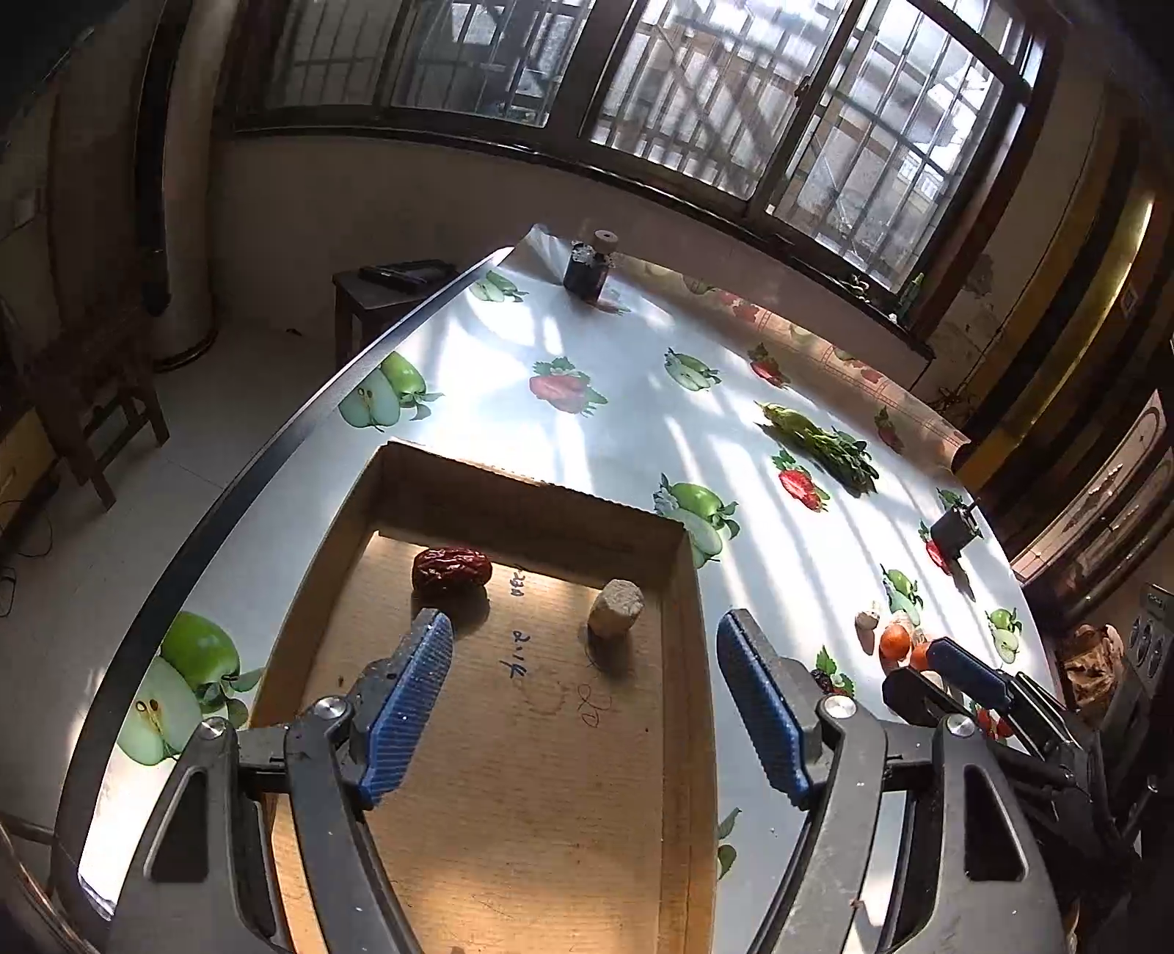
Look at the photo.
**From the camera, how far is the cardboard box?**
Somewhere near 0.185 metres.

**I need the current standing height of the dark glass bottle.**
Its top is 0.089 metres up.

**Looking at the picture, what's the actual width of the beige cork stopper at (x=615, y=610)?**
Around 0.025 metres across.

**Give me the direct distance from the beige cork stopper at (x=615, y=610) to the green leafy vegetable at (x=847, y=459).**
My estimate is 0.396 metres.

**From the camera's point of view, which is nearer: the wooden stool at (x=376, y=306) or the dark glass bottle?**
The nearer one is the dark glass bottle.

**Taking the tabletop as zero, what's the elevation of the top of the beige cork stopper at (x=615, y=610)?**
Its top is 0.034 metres up.

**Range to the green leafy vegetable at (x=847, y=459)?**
Close to 0.475 metres.

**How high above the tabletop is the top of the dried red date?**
Its top is 0.031 metres up.

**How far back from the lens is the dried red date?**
Depth: 0.221 metres.

